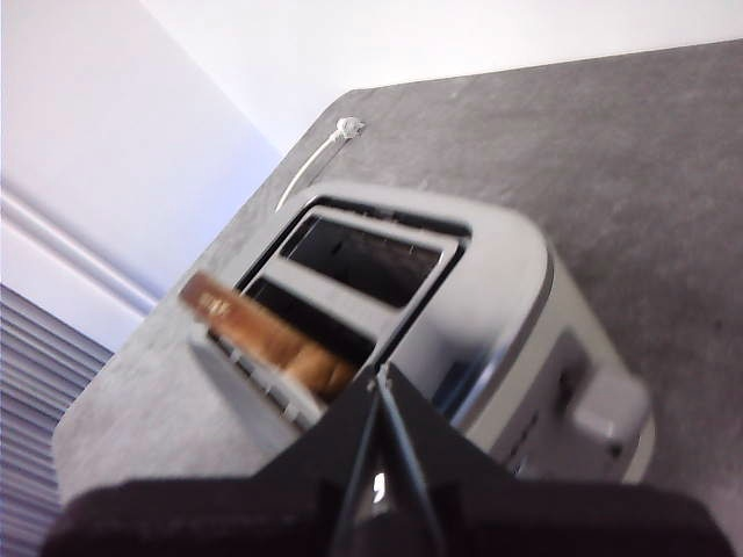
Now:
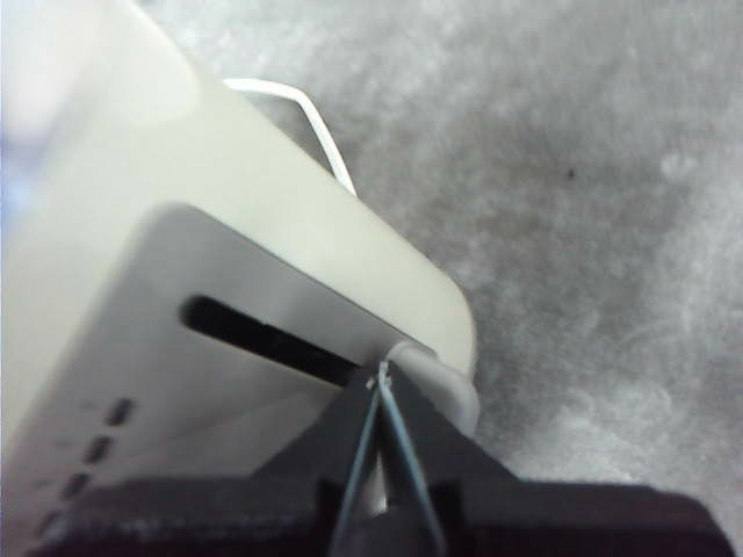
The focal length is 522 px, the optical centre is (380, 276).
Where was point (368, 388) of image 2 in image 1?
on the gripper
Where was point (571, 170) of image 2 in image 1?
[719, 323]
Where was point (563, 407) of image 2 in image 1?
[714, 481]
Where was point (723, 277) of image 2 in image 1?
out of view
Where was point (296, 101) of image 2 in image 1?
hidden
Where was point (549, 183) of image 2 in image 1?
[702, 329]
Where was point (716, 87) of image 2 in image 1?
out of view
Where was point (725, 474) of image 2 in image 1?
out of view
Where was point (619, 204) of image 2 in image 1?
out of view
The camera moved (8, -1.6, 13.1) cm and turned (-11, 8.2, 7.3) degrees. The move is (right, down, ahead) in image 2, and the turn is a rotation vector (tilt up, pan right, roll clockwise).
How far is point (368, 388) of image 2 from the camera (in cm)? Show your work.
Same point in image 1: it moves with the camera, so can't triangulate
Depth by eye ≈ 11.3 cm
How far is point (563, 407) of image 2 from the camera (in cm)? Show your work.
Same point in image 1: (714, 481)
Lens distortion: small
With the camera's turn undone = (714, 481) rotated by (11, -8.2, -7.3) degrees = (619, 328)
Disparity in y = 328 - 407 = -79 px
Pixels from centre = 328 - 276 = 52 px
Depth = (focal length · move down - pixels from centre · move ahead) / disparity = (522 · (-1.6) - 52 · 13.1) / (-79) = (-835.2 - 681.2) / (-79) = -1516.4 / (-79) = 19.2 cm
